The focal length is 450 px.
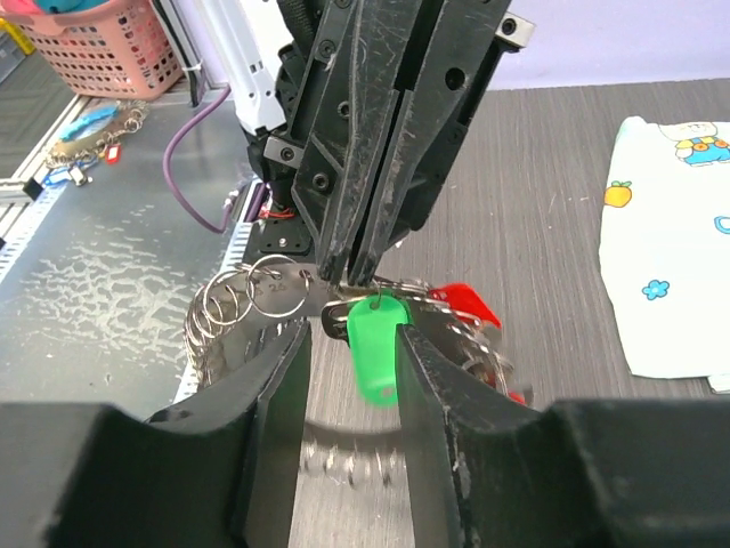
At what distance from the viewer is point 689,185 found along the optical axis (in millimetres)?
542

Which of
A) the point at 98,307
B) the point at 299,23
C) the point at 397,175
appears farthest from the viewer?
the point at 98,307

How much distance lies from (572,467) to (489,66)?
0.185 meters

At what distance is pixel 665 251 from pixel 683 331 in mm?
99

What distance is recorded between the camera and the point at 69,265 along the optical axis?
2.088 feet

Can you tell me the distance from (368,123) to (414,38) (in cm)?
4.2

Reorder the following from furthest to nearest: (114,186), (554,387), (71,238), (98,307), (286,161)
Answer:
(114,186), (71,238), (98,307), (554,387), (286,161)

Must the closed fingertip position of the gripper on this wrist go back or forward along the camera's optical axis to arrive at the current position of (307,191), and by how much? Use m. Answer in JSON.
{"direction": "forward", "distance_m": 0.037}

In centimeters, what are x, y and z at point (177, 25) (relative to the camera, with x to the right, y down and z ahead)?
(-31.0, -43.2, 75.7)

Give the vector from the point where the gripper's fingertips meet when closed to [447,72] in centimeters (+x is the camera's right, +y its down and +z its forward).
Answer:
(3.3, -8.9, 0.4)

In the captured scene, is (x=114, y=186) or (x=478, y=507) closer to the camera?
(x=478, y=507)

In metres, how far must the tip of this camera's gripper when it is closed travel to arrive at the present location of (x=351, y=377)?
0.343

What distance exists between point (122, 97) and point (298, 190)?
2.822 ft

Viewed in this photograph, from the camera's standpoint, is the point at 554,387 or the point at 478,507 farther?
the point at 554,387

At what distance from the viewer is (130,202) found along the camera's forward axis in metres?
0.694

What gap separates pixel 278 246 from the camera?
1.923 feet

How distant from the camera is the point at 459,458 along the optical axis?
0.057 m

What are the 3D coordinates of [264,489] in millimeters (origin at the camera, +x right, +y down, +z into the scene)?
(-16, 36, 77)

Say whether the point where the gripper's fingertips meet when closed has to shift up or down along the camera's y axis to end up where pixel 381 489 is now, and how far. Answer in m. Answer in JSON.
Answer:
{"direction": "down", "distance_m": 0.178}

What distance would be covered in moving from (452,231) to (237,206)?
31.0 cm

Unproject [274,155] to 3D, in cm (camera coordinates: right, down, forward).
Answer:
(-3.7, -5.4, 19.6)

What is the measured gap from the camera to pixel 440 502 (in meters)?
0.070

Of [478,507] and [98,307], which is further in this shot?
[98,307]

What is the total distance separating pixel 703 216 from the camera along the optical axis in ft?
1.689

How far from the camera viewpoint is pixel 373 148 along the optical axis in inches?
5.34

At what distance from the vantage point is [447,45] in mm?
151

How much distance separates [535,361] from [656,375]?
0.112 metres
